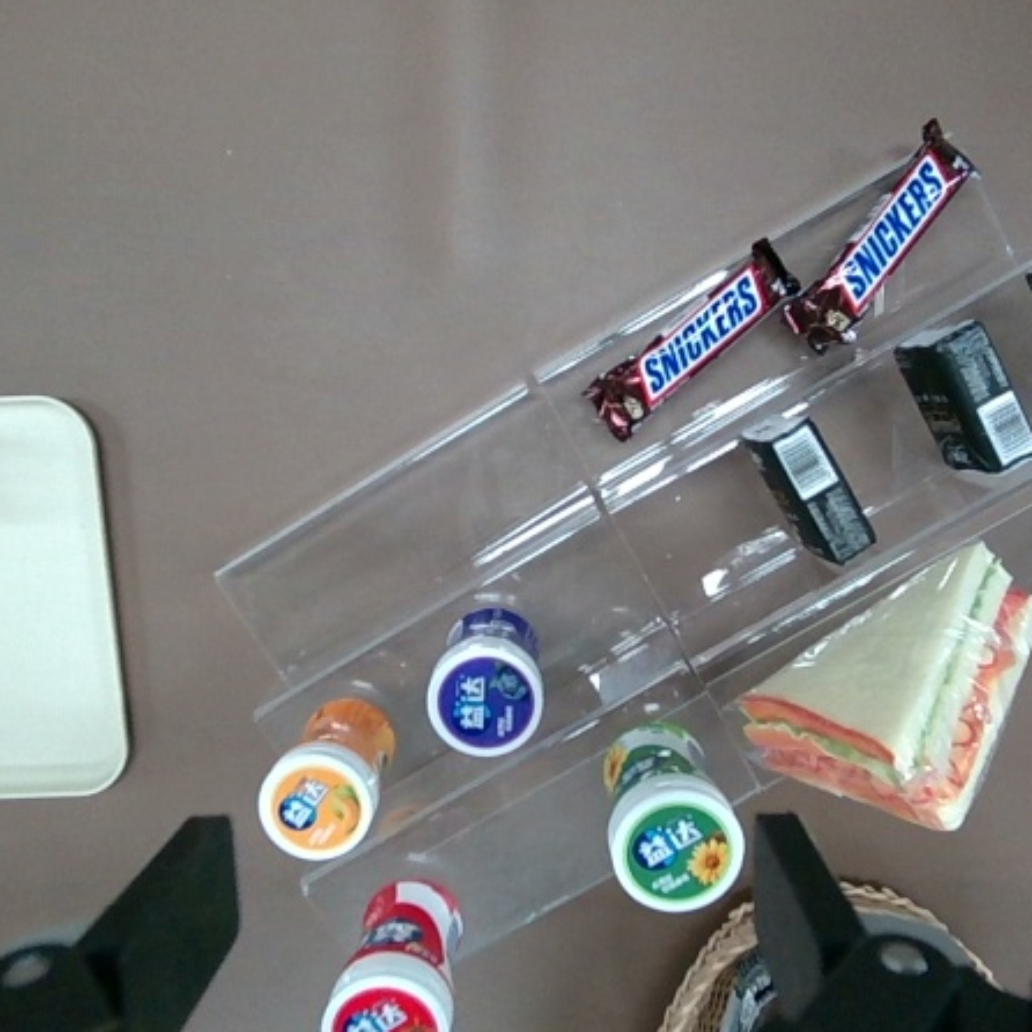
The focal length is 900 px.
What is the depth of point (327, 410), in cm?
57.0
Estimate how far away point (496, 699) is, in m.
0.428
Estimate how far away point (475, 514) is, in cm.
57.9
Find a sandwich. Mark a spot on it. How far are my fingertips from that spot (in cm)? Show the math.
Where the fingertips would meet: pixel (502, 823), depth ≈ 15.5 cm
Sandwich: pixel (885, 713), depth ≈ 35.6 cm
Ahead = object depth - fingertip depth = 35.6 - 15.5 = 20.1 cm
Right of the fingertips ≈ 14.0 cm
Down from the fingertips ≈ 2.5 cm
Distance = √(ahead² + right² + down²) = √(20.1² + 14.0² + 2.5²) = 24.6 cm
